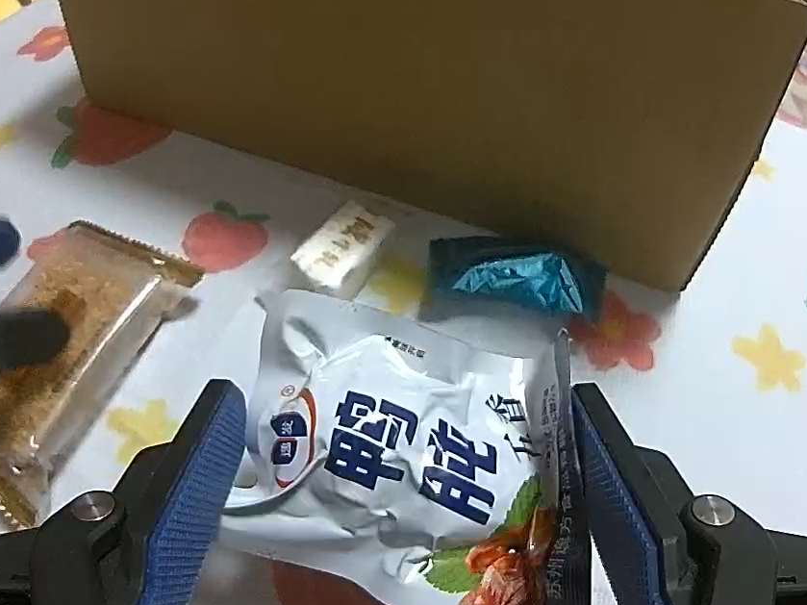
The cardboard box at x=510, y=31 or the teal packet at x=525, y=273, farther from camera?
the teal packet

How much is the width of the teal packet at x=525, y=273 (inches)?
approximately 0.8in

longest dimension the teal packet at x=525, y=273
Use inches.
approximately 2.5in

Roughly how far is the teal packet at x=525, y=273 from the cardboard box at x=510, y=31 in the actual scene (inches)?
approximately 3.1in

